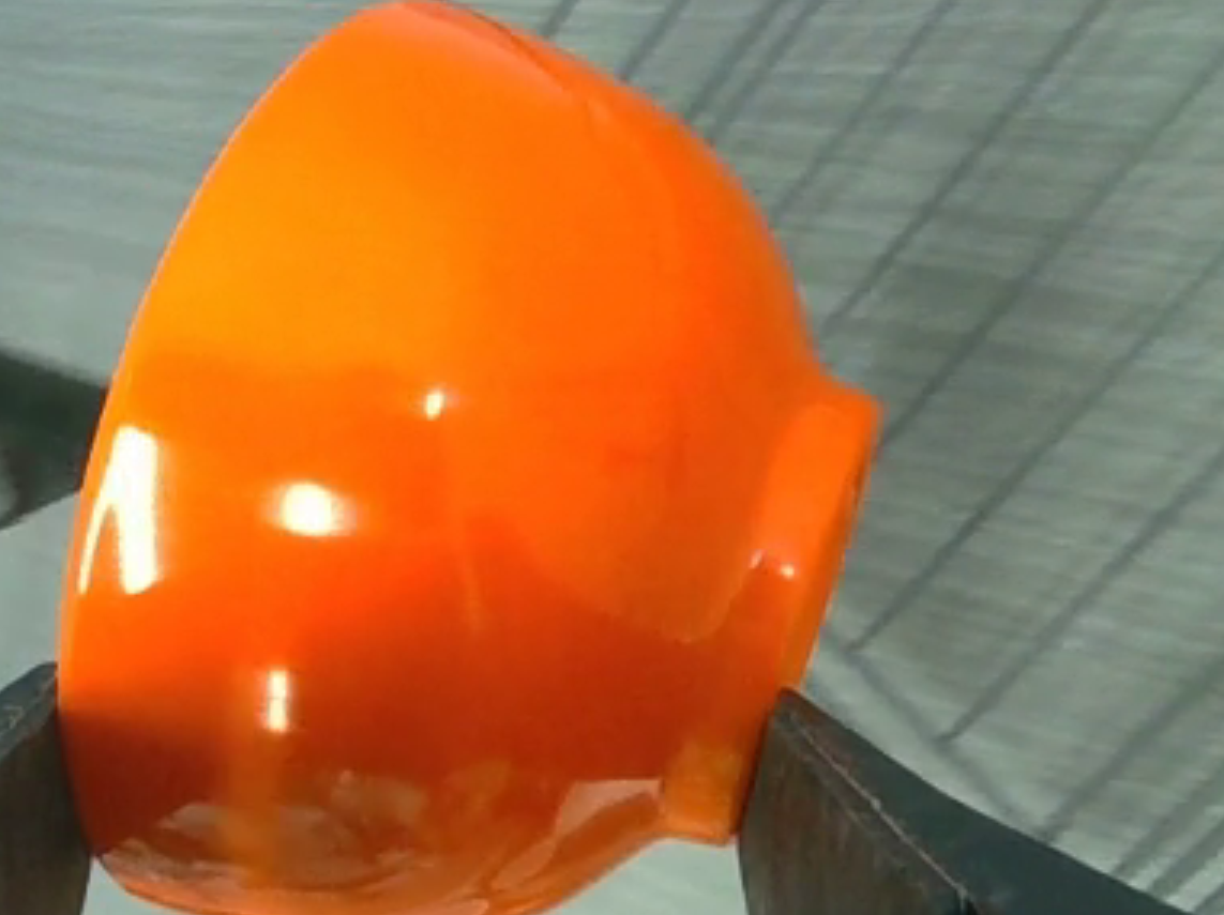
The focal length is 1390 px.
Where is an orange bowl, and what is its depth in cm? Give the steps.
Position in the image: (486, 444)
Opposite edges: (115, 390), (819, 625)
Size in pixels = sqrt((819 - 115)**2 + (625 - 390)**2) = 742 px
Real size ~ 6.9 cm
Distance = focal length * real size / size in pixels = 1390 * 6.9 / 742 = 12.9 cm
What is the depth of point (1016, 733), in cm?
33.9
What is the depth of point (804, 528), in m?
0.132
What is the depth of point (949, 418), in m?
0.352
